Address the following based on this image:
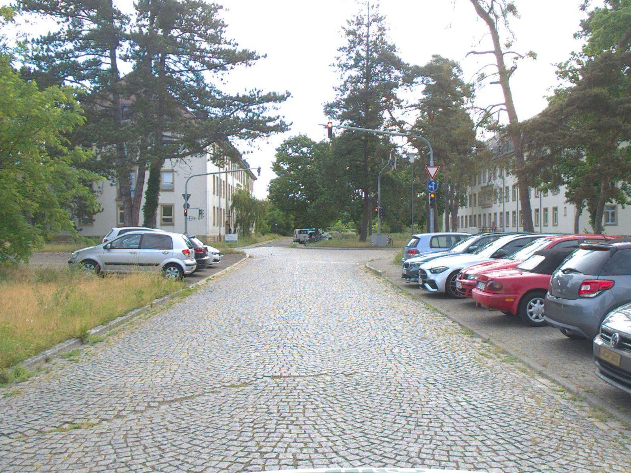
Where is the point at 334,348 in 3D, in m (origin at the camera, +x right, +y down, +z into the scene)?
(0.25, 1.39, 8.29)

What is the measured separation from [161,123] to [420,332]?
30.1 m

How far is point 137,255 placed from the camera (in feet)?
63.8

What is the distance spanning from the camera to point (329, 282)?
19.0 m

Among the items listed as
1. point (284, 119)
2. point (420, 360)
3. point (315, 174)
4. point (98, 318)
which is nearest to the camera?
point (420, 360)

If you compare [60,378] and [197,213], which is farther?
[197,213]

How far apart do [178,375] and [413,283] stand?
12.9m

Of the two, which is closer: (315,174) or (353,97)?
(353,97)

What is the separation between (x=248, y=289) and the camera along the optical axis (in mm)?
16773

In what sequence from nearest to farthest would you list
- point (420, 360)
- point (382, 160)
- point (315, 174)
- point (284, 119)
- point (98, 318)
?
point (420, 360) → point (98, 318) → point (284, 119) → point (382, 160) → point (315, 174)

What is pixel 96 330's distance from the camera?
999cm

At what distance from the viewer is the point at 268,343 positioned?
8625 millimetres

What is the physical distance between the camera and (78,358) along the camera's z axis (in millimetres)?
8361

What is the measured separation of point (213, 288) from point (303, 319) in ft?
23.0

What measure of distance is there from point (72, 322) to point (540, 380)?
7137 mm

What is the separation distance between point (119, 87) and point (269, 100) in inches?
364

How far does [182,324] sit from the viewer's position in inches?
424

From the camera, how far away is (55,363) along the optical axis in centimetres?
797

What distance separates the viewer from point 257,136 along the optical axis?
37092mm

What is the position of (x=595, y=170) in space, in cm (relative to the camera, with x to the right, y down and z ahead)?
(905, -205, 2021)

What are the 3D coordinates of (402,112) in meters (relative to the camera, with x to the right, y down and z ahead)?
(8.14, -11.08, 59.15)

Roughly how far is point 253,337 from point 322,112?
54.7 meters

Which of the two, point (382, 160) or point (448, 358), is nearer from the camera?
point (448, 358)
